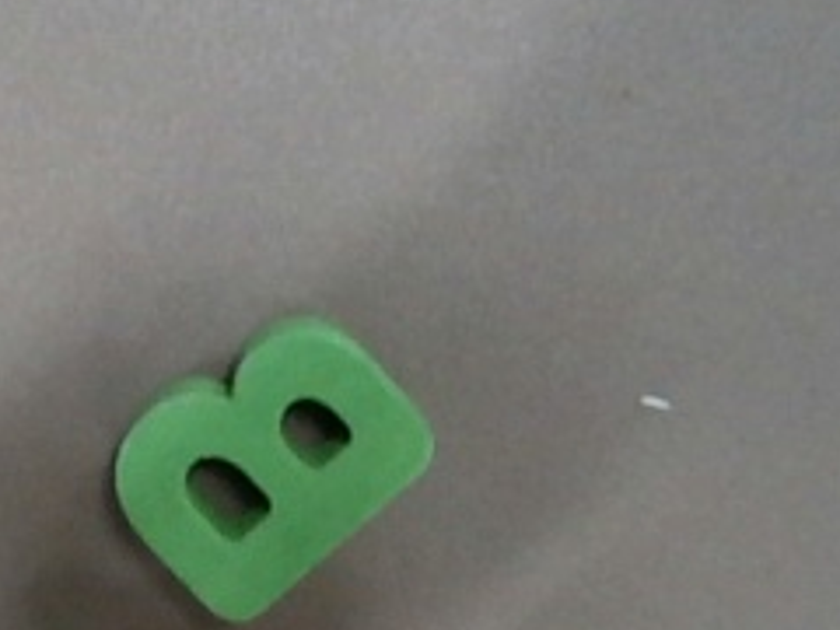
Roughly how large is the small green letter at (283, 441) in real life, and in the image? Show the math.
True size ≈ 3.1 cm
Opposite edges: (159, 552), (373, 362)
Apparent size = √((373 − 159)² + (552 − 362)²) = 286 px
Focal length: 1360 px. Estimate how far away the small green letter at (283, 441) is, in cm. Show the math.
Depth = focal length × true size / apparent size = 1360 × 3.1 / 286 = 14.7 cm
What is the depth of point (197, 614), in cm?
15.5
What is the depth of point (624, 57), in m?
0.144
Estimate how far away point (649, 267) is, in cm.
14.8
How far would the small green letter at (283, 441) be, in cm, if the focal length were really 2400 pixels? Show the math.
Depth = focal length × true size / apparent size = 2400 × 3.1 / 286 = 26.0 cm
